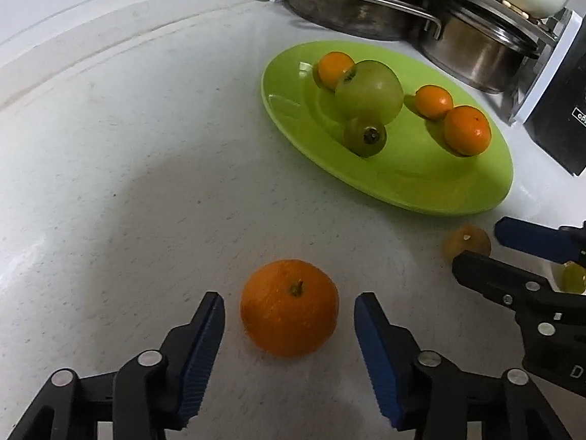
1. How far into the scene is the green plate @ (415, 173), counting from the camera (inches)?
8.0 inches.
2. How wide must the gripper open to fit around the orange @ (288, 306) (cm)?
3.9 centimeters.
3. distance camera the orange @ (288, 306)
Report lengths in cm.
11.1 centimeters.
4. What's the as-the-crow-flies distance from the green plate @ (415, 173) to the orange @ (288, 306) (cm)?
14.2 centimeters.
